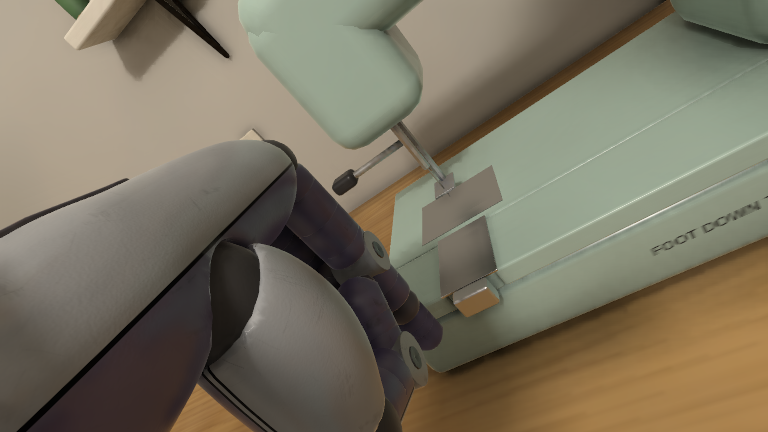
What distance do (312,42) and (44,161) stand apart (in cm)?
68.4

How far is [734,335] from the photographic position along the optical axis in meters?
0.209

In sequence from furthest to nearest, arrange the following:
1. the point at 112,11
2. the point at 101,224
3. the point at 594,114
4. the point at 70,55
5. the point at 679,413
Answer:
the point at 70,55 > the point at 112,11 > the point at 594,114 > the point at 679,413 > the point at 101,224

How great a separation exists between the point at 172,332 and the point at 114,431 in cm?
1.4

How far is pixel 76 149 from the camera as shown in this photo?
67.7cm

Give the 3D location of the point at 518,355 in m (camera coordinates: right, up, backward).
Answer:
(0.091, -0.094, -0.284)

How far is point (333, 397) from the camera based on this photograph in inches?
3.37

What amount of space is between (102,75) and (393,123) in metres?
0.545

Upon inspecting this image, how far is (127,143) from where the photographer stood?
0.664m

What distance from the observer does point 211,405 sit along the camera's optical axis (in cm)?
53.1

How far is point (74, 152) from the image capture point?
0.680 meters

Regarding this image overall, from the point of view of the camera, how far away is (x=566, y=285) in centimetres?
25.3

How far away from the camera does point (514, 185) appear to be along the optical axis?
0.301 m

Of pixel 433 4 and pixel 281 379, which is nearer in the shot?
pixel 281 379

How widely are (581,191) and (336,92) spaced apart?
0.524 ft

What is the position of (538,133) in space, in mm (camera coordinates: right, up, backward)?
(121, 65, -331)

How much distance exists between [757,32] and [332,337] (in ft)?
0.923

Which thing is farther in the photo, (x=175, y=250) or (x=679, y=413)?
(x=679, y=413)

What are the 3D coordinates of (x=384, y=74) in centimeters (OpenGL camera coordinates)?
(0.0, 8.6, -25.6)

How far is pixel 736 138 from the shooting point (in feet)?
0.668

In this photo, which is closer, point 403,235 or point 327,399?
point 327,399

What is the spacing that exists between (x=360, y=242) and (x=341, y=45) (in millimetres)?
145

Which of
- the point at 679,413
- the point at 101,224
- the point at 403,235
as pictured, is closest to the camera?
the point at 101,224
